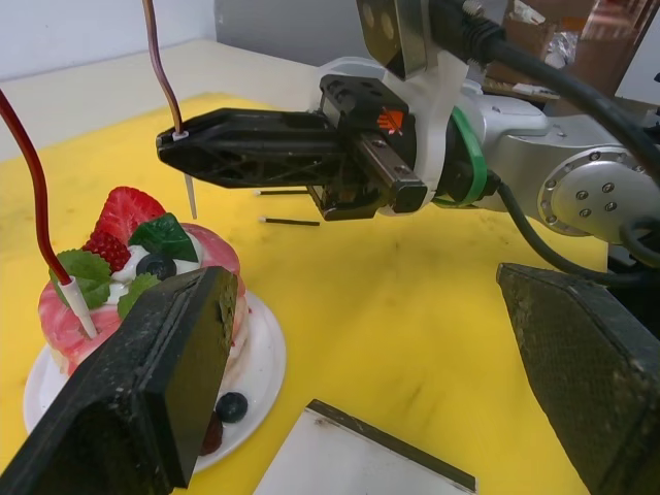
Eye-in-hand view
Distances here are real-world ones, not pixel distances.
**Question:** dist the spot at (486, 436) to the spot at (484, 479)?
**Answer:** 2.1 centimetres.

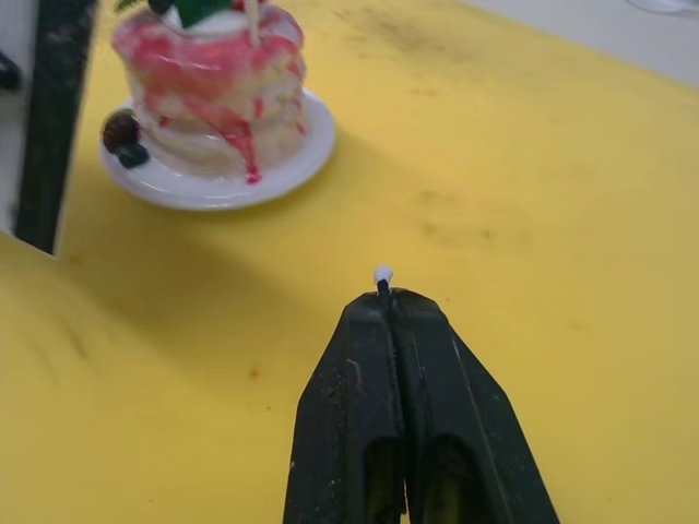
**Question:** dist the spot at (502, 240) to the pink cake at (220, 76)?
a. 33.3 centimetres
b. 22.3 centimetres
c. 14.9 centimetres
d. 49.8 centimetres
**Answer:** c

